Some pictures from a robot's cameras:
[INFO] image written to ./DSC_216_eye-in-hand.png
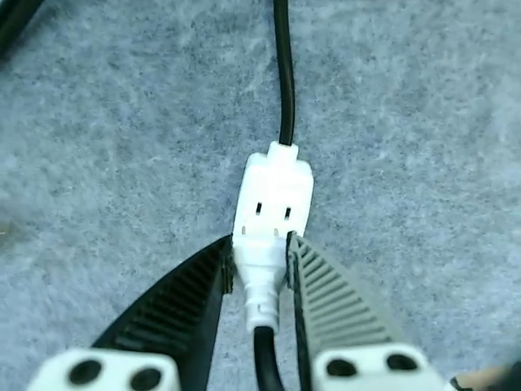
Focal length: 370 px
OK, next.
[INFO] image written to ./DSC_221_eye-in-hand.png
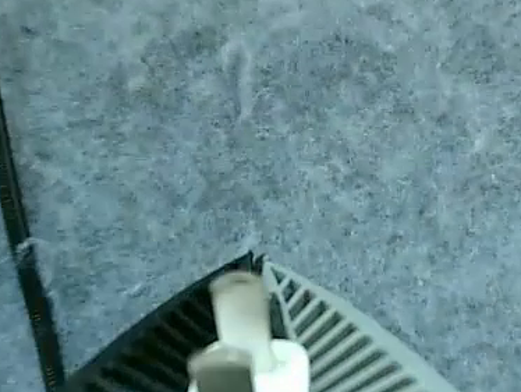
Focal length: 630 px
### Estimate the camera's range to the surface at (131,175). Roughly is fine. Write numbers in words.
one hundred sixty-eight millimetres

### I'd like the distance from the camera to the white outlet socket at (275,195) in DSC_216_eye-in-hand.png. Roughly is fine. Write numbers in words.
one hundred forty-six millimetres

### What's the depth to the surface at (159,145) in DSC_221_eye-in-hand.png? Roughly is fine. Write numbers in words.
one hundred sixty-eight millimetres

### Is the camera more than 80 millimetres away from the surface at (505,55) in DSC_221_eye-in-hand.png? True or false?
true

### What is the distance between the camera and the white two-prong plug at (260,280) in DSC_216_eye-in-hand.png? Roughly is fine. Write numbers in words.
one hundred twenty-seven millimetres

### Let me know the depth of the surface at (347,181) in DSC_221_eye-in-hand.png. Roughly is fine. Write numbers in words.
one hundred sixty-four millimetres

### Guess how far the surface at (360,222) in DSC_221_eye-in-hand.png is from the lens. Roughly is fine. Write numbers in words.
one hundred sixty-four millimetres

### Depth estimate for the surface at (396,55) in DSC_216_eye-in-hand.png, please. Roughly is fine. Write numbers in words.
one hundred thirty-eight millimetres

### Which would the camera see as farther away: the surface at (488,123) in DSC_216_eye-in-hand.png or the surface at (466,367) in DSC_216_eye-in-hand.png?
the surface at (466,367) in DSC_216_eye-in-hand.png

